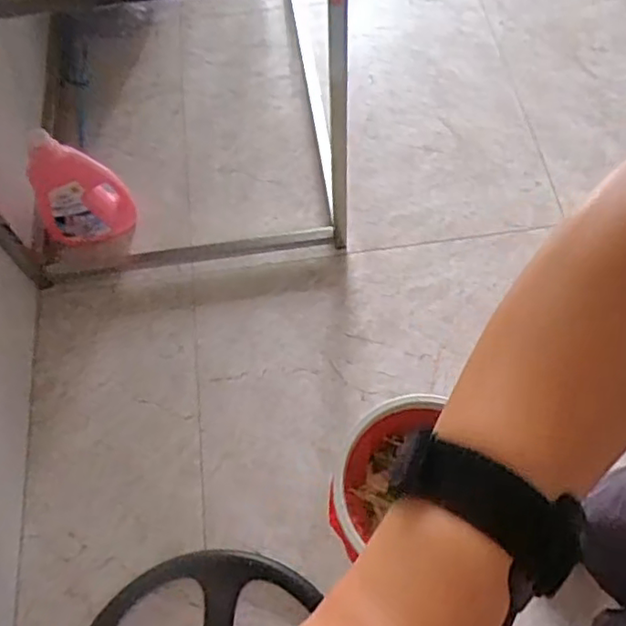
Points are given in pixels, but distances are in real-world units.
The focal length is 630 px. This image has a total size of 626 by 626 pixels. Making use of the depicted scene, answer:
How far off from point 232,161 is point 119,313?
1.498 ft

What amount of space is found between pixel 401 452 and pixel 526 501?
2.608ft

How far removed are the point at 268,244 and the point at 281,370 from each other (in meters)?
0.30

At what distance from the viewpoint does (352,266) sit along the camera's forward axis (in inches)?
52.05

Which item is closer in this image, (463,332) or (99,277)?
(463,332)

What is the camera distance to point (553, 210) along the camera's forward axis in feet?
4.52

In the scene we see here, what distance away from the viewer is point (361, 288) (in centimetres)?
129.7

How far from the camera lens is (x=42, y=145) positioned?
118.6cm

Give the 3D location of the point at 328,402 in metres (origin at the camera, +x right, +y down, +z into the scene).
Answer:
(0.028, 0.168, 1.186)

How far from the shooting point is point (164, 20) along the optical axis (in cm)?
167.8

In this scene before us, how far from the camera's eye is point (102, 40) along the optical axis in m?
1.61

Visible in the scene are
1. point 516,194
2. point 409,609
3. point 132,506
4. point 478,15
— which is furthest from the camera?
point 478,15

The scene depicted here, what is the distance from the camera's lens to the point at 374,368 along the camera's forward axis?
121.1 centimetres

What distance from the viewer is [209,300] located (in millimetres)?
1331

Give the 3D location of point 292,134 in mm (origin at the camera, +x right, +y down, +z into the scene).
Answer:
(-49, -422, 1498)

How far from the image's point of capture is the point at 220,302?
52.28 inches

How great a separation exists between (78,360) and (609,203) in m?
1.18

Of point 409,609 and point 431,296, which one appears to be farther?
point 431,296

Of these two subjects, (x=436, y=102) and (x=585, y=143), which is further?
(x=436, y=102)

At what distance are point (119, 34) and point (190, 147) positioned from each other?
0.39 metres

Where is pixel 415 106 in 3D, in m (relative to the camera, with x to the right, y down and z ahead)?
(0.246, -0.496, 1.520)

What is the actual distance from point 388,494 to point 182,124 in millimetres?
1077

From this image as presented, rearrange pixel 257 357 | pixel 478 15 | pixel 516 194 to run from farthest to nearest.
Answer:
pixel 478 15 → pixel 516 194 → pixel 257 357
